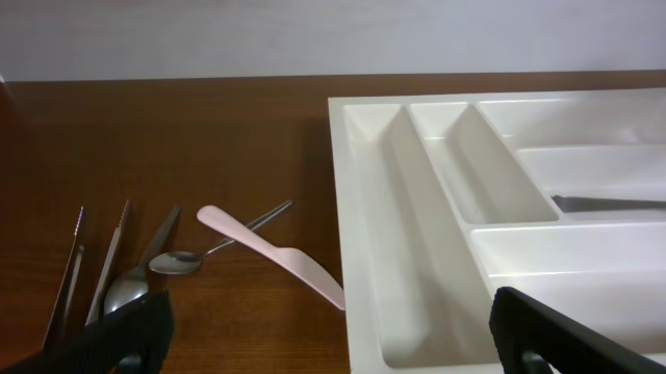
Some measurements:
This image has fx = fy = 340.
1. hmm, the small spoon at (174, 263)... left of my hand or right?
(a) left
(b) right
a
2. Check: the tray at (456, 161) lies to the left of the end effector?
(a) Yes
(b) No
b
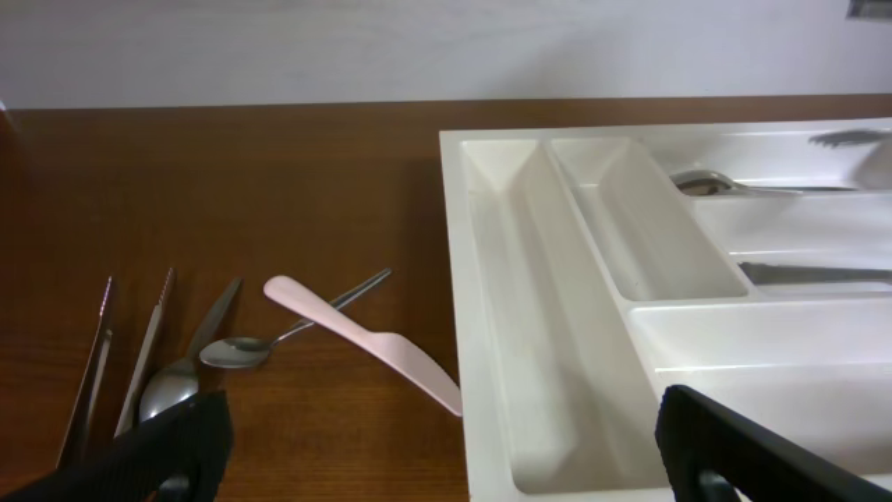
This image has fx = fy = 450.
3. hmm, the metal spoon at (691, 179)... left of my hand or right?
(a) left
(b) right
b
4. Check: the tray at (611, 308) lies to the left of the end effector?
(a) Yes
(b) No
b
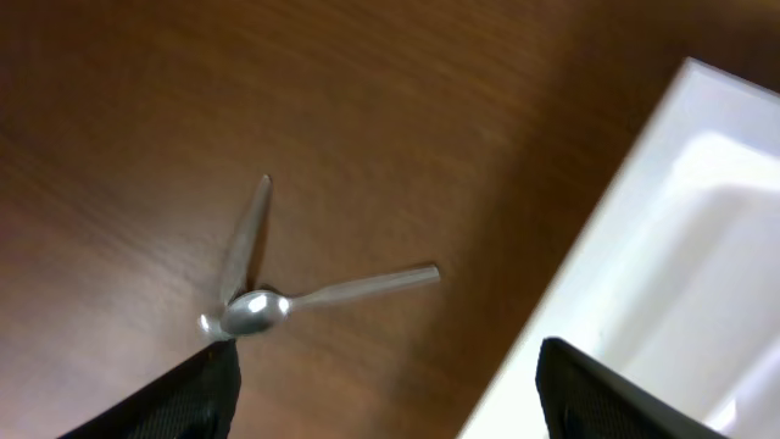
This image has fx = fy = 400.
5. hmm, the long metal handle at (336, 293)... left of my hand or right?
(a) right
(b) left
b
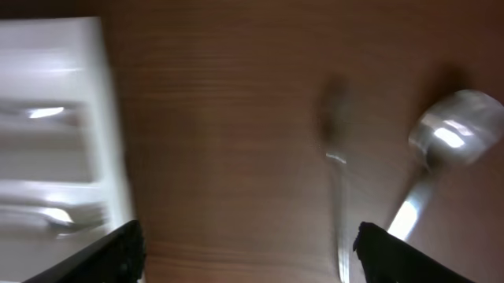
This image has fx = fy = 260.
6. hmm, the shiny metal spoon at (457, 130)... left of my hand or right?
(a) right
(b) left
a
